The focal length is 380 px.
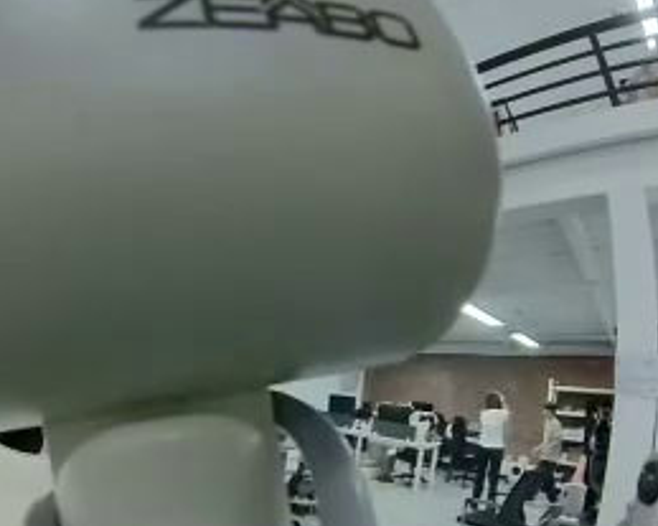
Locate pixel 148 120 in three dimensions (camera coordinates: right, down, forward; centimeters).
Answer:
(-2.4, -2.1, 5.1)

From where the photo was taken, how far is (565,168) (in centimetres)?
208.9

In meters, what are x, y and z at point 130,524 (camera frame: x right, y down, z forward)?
(-0.035, 0.048, 0.053)

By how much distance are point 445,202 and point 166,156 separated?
1.98 inches

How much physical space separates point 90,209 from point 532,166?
2.53 metres

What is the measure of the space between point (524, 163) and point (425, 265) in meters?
2.49

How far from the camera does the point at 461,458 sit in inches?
183.63

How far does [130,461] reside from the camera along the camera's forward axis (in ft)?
0.19

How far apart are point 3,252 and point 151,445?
4.4 cm

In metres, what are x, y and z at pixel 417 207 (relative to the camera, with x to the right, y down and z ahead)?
(0.016, -0.010, 0.073)

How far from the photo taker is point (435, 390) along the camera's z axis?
5.34m

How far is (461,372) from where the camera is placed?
5.58m

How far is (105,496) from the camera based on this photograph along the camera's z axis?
0.177ft

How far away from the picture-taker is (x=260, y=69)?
6.1cm

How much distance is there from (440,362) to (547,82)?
12.985 ft

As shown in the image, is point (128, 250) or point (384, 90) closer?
point (128, 250)

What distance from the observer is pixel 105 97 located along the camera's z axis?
4.8 centimetres

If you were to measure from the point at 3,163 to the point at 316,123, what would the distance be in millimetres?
47

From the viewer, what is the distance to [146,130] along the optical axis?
0.05 meters

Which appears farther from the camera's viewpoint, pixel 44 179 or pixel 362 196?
pixel 362 196
